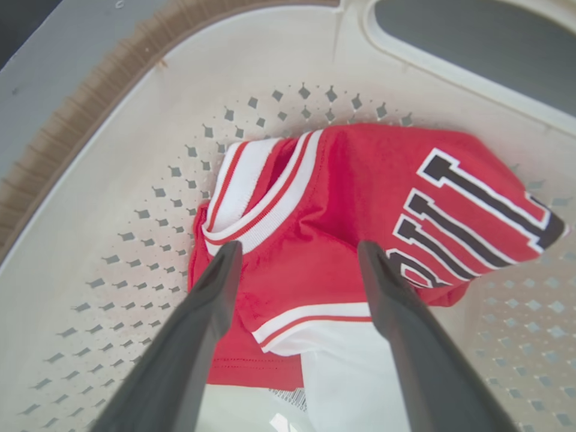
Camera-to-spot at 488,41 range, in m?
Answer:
0.084 m
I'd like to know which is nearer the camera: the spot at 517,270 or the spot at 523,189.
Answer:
The spot at 523,189
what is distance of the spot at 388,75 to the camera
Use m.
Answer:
0.111 m
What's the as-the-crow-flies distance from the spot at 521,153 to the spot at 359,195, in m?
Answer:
0.068 m
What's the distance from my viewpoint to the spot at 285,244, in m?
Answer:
0.153 m
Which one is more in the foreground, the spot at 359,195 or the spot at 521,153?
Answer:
The spot at 521,153
